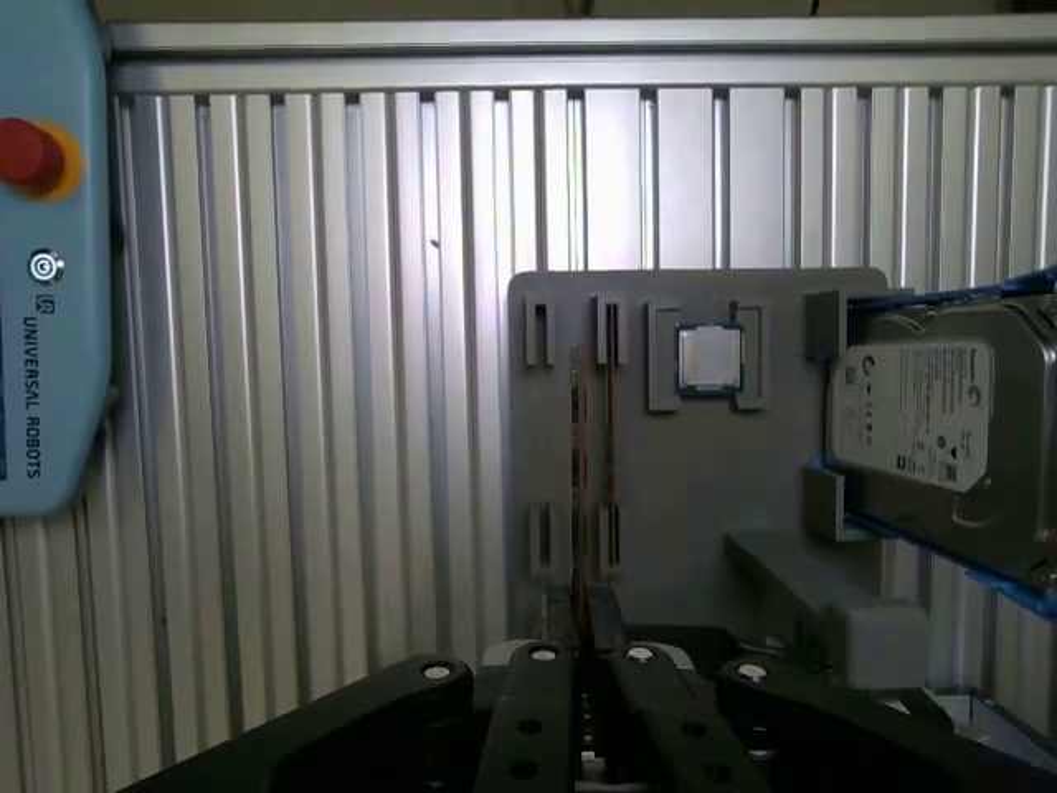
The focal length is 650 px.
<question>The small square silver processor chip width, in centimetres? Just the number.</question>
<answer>3.2</answer>
